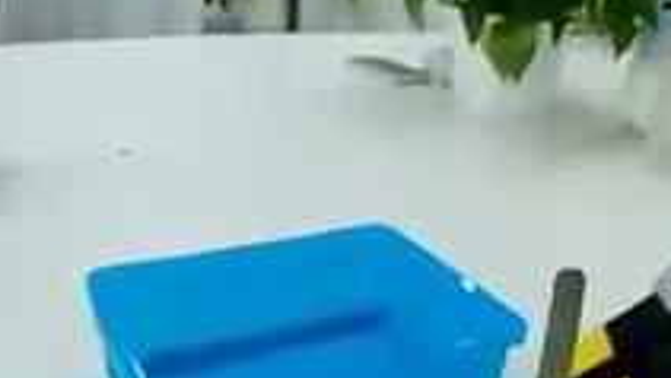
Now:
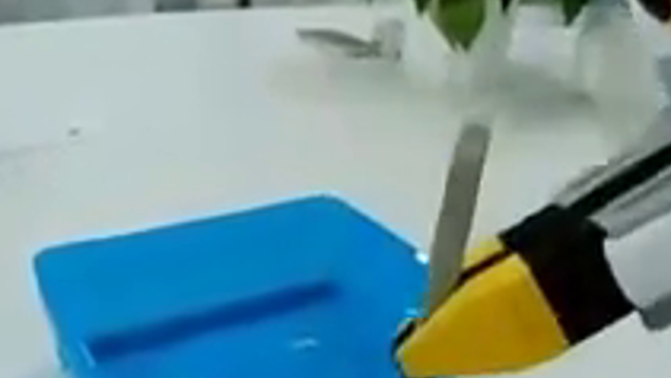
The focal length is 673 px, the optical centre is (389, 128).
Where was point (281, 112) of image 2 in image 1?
[331, 138]
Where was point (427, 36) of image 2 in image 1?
[477, 66]
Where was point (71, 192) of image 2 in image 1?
[121, 210]
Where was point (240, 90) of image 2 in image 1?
[290, 115]
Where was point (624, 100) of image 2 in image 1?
out of view
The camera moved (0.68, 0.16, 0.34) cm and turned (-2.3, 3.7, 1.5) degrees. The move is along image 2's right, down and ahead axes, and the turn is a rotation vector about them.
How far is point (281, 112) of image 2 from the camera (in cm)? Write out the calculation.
In image 1: (331, 138)
Lens distortion: small
Without the rotation = (331, 138) rotated by (2.3, -3.7, -1.5) degrees = (287, 113)
Disparity in x = 287 - 281 = 6 px, too small to triangulate
Depth by eye ≈ 67.4 cm
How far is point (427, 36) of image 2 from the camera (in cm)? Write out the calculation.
In image 1: (477, 66)
Lens distortion: small
Without the rotation = (477, 66) rotated by (2.3, -3.7, -1.5) degrees = (431, 37)
Disparity in x = 431 - 427 = 4 px, too small to triangulate
Depth by eye ≈ 82.1 cm
